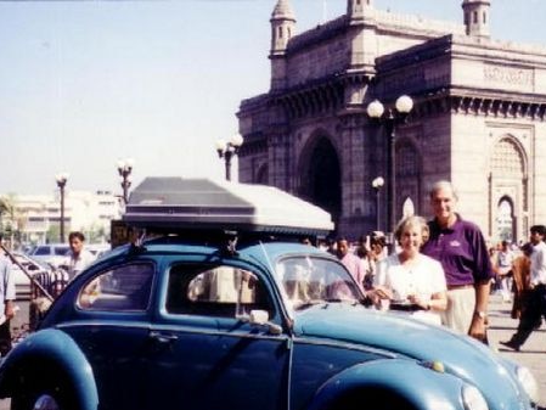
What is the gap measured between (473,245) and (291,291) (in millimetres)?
2000

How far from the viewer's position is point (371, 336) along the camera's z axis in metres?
5.05

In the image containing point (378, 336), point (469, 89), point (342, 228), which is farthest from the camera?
point (342, 228)

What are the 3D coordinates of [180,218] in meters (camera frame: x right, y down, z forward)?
(-0.64, 0.09, 5.99)

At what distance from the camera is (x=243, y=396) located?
5.30 m

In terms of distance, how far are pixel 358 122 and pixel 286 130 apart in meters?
8.04

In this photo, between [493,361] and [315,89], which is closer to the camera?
[493,361]

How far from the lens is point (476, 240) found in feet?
22.5

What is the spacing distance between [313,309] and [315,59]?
150 feet

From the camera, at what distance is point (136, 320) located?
5.80 metres

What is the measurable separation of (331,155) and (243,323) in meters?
47.0

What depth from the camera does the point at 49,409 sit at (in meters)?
6.08

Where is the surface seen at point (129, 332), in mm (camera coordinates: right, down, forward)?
(-958, 853, 5779)

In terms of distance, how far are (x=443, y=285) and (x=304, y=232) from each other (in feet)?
3.77

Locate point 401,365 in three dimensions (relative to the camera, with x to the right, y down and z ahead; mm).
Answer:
(727, 905, 4825)

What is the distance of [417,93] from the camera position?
41438 mm

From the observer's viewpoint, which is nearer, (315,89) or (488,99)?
(488,99)

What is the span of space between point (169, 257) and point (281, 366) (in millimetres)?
1172

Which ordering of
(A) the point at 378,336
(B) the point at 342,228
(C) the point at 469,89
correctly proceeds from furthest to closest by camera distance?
(B) the point at 342,228 → (C) the point at 469,89 → (A) the point at 378,336

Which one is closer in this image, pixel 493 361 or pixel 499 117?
pixel 493 361

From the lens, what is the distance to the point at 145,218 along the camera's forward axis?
617 cm

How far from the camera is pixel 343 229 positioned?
154 ft

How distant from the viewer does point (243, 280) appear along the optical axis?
5.60m
